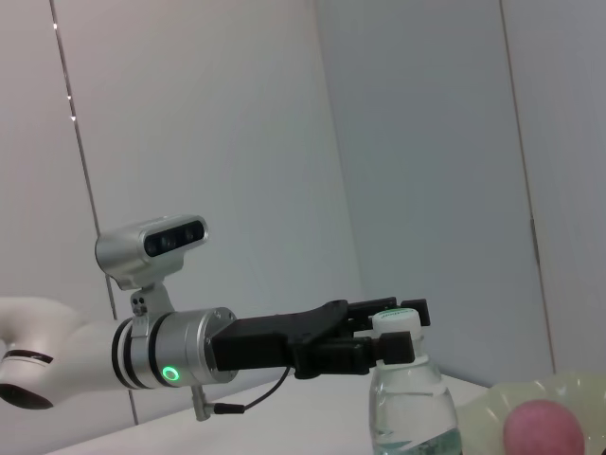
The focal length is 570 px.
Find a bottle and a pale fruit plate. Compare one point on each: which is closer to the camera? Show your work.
Bottle: pixel (413, 414), depth ≈ 37.7 cm
Pale fruit plate: pixel (578, 391), depth ≈ 53.7 cm
Compare the depths: 37.7 < 53.7
Closer to the camera: bottle
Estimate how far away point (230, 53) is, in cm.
87.6
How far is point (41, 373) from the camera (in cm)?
45.9
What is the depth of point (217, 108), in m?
0.86
